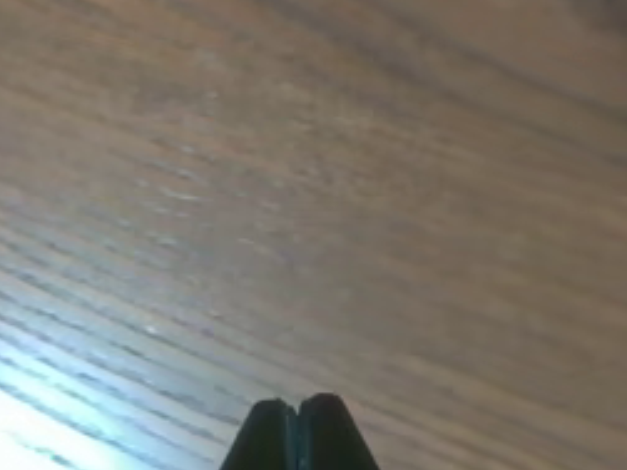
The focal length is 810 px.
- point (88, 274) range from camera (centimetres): 24
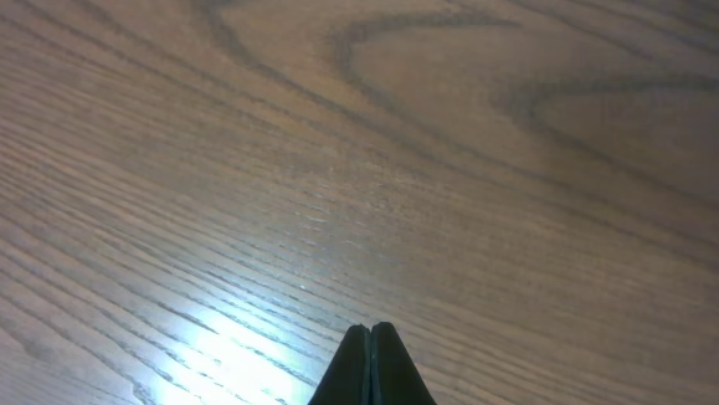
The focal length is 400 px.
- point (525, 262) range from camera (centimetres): 22
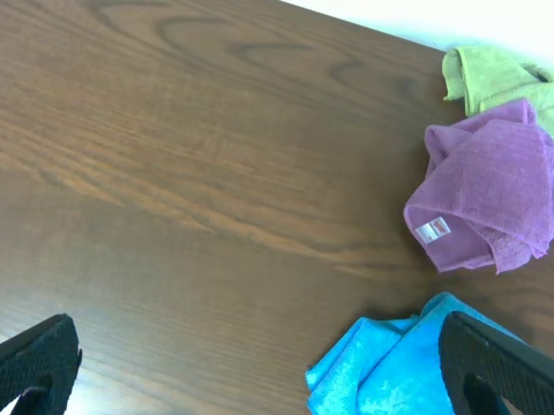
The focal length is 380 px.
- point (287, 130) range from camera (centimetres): 47
